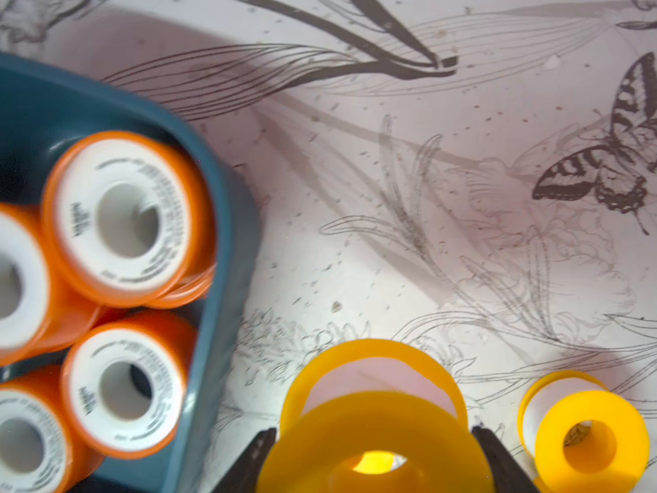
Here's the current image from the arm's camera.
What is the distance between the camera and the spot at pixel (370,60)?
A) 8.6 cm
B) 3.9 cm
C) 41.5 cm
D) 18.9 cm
D)
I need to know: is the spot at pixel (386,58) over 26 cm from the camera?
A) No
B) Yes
A)
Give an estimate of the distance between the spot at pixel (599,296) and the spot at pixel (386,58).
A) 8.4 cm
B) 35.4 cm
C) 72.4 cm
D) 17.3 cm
D)
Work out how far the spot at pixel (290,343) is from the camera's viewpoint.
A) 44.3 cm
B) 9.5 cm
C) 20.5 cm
C)
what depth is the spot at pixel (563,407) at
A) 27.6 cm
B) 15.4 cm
B)
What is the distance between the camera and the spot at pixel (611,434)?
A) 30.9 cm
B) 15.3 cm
B)
